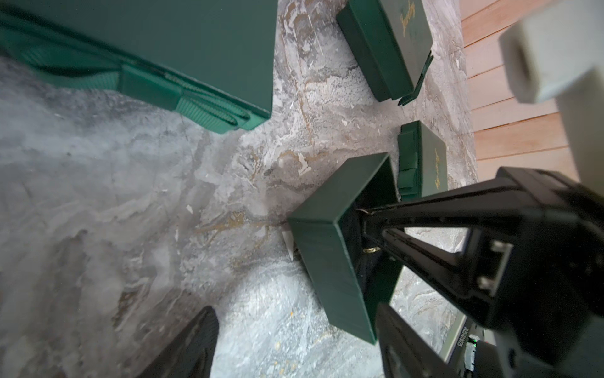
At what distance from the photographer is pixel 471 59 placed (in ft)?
1.594

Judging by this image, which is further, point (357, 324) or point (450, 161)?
point (450, 161)

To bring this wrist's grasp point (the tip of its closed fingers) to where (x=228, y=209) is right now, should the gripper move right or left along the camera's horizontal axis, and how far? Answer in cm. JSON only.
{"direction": "left", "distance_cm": 3.5}

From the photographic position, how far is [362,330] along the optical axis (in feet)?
0.422

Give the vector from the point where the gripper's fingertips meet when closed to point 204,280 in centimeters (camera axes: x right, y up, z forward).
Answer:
(-4.4, 1.2, 0.5)

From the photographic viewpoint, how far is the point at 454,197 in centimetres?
11.5

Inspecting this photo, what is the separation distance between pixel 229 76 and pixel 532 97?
120mm

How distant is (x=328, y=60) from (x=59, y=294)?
0.191m

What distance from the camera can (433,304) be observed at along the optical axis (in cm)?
27.2

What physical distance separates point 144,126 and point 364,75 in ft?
0.596

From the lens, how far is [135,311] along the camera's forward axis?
0.084 metres

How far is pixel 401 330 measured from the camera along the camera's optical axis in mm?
75

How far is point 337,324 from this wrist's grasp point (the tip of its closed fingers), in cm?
6.2

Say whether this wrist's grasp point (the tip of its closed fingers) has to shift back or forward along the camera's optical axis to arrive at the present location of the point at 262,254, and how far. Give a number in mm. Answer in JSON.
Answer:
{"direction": "forward", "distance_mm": 25}

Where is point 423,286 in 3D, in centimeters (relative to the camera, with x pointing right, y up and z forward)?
(15.4, -10.6, 25.5)

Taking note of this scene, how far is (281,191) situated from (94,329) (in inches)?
3.79

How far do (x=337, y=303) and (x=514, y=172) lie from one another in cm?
12.2

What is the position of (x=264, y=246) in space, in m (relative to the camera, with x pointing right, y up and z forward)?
(-0.019, -0.029, 0.122)

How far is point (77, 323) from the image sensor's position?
0.074 meters

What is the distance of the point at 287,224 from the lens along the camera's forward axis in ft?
0.435

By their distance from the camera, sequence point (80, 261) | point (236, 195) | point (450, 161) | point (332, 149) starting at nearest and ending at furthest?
point (80, 261) → point (236, 195) → point (332, 149) → point (450, 161)

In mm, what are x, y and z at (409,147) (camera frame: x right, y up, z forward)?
(121, 45, 226)

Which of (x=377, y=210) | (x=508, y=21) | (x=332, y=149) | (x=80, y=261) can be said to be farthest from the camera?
(x=508, y=21)

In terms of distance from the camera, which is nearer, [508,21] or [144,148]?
[144,148]

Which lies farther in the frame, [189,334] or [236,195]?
[236,195]

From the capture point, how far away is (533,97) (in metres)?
0.085

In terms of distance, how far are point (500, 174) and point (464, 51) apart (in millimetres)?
484
